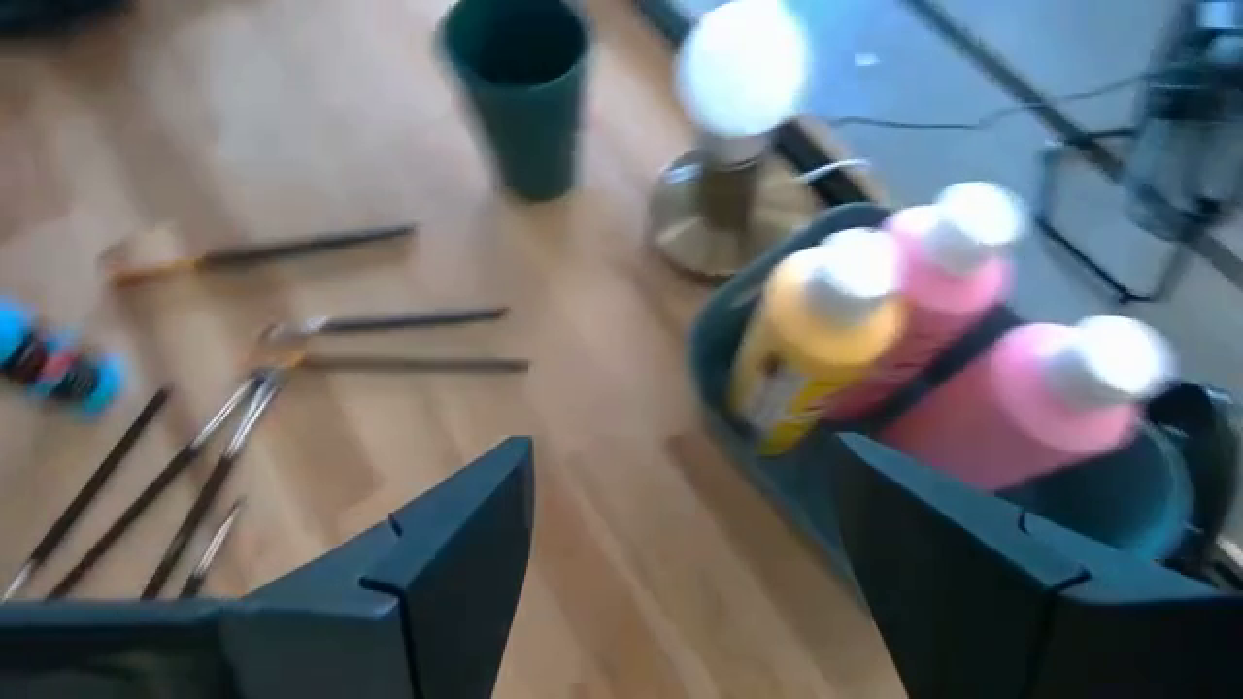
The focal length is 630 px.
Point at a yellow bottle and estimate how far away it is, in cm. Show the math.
Pixel: (826, 323)
Edge pixels: (766, 283), (859, 379)
Apparent span = √((859 − 766)² + (379 − 283)²) = 134 px
Actual span ≈ 5.0 cm
Depth = focal length × actual span / apparent span = 630 × 5.0 / 134 = 23.5 cm
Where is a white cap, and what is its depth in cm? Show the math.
Pixel: (1111, 367)
Edge pixels: (1073, 402), (1148, 327)
Apparent span = √((1148 − 1073)² + (402 − 327)²) = 106 px
Actual span ≈ 3.3 cm
Depth = focal length × actual span / apparent span = 630 × 3.3 / 106 = 19.6 cm
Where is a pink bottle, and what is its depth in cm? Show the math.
Pixel: (1034, 410)
Edge pixels: (1003, 337), (1052, 470)
Apparent span = √((1052 − 1003)² + (470 − 337)²) = 142 px
Actual span ≈ 5.2 cm
Depth = focal length × actual span / apparent span = 630 × 5.2 / 142 = 23.1 cm
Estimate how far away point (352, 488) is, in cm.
33.4
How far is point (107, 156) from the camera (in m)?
0.41
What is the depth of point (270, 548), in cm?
32.0
